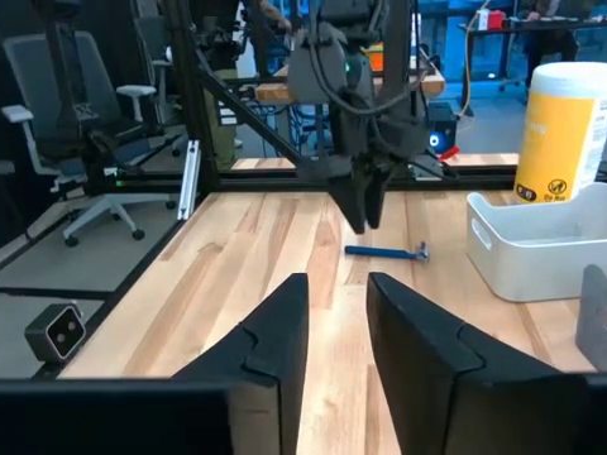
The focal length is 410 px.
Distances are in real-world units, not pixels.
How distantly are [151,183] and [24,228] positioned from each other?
2055 mm

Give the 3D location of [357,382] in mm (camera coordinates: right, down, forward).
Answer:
(51, 147, 391)

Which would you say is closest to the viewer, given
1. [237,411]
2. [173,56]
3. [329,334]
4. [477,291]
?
[237,411]

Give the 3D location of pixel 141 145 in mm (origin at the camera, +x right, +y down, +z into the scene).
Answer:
(-989, -496, 2508)

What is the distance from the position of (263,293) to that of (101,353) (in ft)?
0.629

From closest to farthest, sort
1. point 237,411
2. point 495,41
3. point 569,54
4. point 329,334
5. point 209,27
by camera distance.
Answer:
point 237,411
point 329,334
point 209,27
point 569,54
point 495,41

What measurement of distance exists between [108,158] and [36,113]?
1.586 metres

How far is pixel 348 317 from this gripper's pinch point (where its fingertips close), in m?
0.372

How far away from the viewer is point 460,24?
383.8 centimetres

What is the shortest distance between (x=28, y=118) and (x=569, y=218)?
90.31 inches

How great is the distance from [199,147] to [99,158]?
0.709ft

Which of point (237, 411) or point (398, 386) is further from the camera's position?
point (398, 386)

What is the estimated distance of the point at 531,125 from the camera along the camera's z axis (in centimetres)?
58.8

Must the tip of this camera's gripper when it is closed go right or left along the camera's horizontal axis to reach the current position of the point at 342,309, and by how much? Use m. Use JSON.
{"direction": "right", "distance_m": 0.034}

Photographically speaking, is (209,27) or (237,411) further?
(209,27)

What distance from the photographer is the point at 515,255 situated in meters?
0.431

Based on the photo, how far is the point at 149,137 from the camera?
2612 mm

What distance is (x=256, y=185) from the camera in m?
0.795

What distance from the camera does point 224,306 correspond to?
0.504 metres

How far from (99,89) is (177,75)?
6.076 feet

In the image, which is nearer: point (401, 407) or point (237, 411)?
point (237, 411)

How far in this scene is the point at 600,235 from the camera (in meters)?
0.534

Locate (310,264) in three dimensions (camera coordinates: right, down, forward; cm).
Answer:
(0.9, 5.1, 57.0)

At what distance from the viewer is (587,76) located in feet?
1.714

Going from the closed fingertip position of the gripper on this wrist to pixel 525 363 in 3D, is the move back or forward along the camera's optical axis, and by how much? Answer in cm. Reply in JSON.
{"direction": "back", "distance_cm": 4.8}

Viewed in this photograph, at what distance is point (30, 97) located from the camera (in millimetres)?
2010

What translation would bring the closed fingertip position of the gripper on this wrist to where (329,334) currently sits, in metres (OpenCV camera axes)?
(0.017, 0.098, 0.340)
